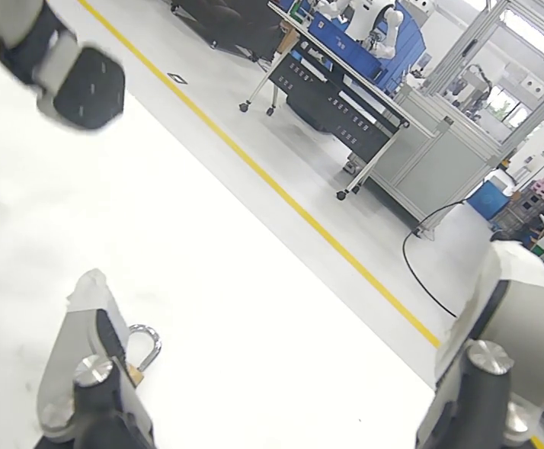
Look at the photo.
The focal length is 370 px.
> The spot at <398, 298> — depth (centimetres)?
approximately 217.2 cm
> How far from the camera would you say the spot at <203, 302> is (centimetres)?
approximately 40.5 cm
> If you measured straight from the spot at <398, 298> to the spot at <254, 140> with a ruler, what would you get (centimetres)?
approximately 150.2 cm
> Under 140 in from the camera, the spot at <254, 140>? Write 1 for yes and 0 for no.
1
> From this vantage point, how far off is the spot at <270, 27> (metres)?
approximately 4.228 m
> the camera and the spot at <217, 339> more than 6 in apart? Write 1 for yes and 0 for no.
1
